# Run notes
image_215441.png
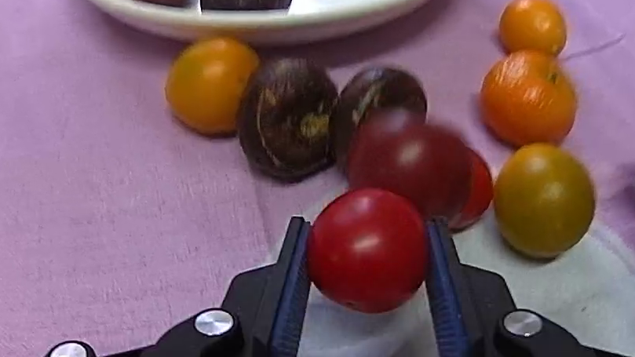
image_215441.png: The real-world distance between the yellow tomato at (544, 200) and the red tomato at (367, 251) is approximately 7.4 centimetres.
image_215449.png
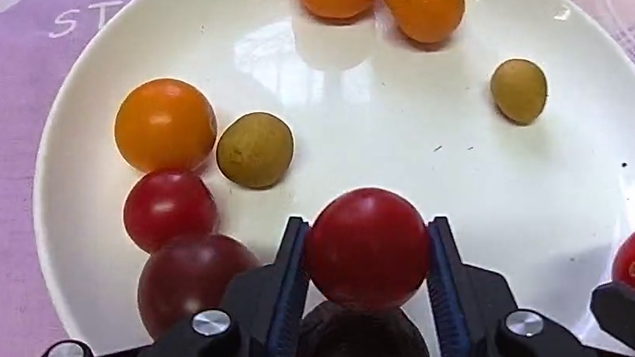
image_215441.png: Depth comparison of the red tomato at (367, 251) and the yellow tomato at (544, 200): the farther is the yellow tomato.
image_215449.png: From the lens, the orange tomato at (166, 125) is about 15.9 centimetres away.
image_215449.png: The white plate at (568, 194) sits 18.9 centimetres from the camera.
